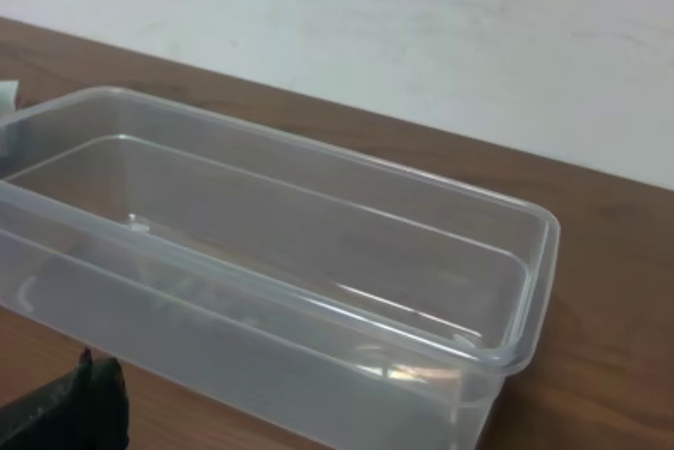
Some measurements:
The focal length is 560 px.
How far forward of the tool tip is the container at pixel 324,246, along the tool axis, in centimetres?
25.4 cm

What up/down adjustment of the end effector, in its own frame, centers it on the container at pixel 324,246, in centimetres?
down 10.9 cm

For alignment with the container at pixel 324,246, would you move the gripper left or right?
left

